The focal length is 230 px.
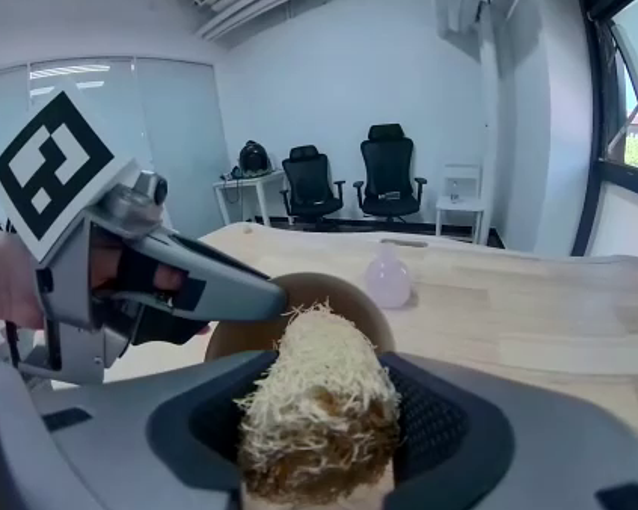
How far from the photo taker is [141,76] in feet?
5.536

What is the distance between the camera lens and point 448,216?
2.101 metres

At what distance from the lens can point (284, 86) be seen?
229.7 centimetres

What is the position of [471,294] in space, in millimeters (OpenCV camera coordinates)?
(249, 69, 329)

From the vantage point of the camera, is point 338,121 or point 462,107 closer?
point 462,107

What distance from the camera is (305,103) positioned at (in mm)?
2288

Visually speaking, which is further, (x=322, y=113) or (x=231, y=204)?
(x=231, y=204)

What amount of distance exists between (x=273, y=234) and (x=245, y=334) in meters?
0.589

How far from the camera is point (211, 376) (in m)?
0.070

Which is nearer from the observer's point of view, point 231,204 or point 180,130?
point 180,130

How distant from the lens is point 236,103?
262.6 cm

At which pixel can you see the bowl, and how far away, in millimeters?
(320, 298), 162 millimeters

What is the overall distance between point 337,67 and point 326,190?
4.520 ft

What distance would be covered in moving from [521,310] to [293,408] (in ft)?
1.237

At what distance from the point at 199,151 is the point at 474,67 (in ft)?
10.518

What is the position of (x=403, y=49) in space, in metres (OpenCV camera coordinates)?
(0.814, -2.002, 1.640)

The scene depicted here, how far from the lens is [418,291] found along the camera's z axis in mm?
365

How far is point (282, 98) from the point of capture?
93.24 inches
